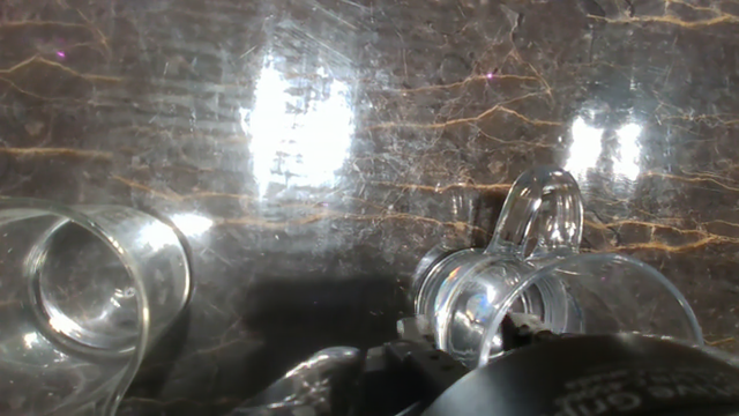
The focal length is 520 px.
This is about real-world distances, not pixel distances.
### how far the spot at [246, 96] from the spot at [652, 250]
approx 27.2cm

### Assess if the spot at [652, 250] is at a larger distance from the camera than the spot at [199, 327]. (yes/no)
yes

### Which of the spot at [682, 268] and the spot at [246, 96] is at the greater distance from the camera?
The spot at [682, 268] is more distant.

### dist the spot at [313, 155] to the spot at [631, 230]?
I get 20.8cm.

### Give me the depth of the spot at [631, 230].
33.8cm.

